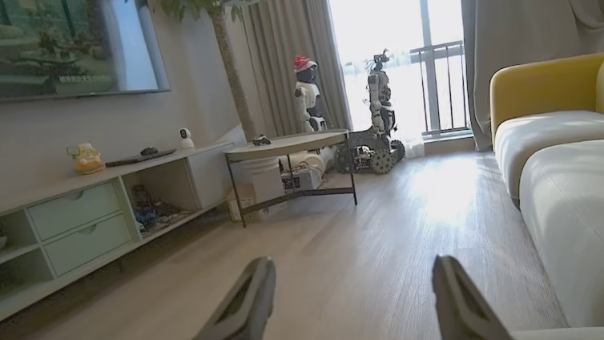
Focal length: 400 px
Input: Estimate the distance between the camera and point (210, 50). Give it in meters.
Output: 3.30 meters
Input: Estimate the distance between the camera and point (312, 62). Give it in meters.
Output: 3.64 meters
Input: Estimate the distance between the camera and point (289, 52). Give it in meters.
Output: 3.86 meters
